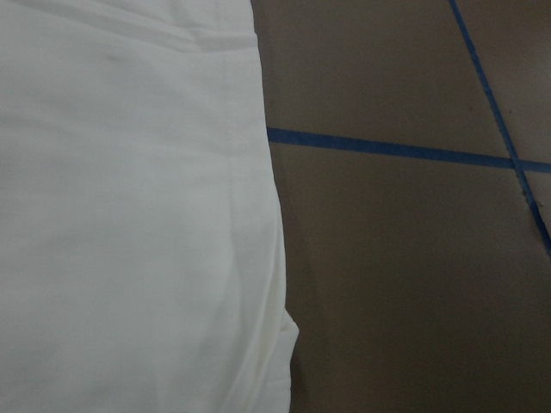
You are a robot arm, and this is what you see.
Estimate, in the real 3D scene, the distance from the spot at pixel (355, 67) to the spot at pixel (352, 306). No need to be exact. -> That's roughly 182 mm.
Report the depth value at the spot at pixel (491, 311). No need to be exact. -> 255 mm, roughly.
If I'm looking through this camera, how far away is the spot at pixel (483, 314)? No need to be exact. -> Its depth is about 252 mm.
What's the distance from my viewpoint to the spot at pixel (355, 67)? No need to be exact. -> Estimated at 301 mm.
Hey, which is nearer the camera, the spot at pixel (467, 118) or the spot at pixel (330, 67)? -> Closer: the spot at pixel (330, 67)
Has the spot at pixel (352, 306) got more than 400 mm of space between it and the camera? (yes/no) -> No
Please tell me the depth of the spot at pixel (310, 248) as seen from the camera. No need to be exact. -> That's 217 mm.
